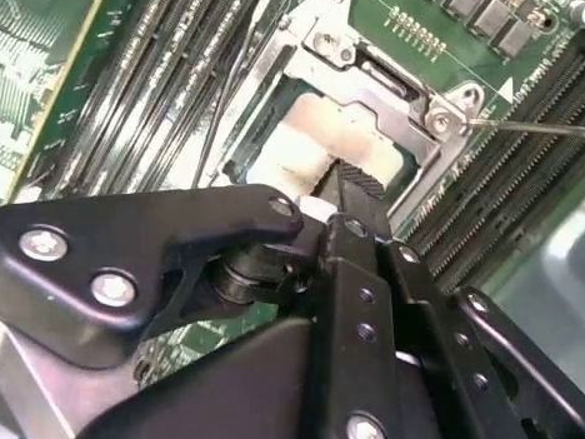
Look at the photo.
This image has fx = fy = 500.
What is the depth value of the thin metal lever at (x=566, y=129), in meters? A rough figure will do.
0.17 m
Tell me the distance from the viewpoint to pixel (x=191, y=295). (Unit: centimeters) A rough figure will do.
11 cm
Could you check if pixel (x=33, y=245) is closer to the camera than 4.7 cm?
no
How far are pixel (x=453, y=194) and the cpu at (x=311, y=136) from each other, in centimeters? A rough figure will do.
6 cm
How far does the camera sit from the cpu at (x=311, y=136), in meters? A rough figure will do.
0.16 m
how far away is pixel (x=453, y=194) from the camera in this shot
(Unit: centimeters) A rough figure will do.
18 cm
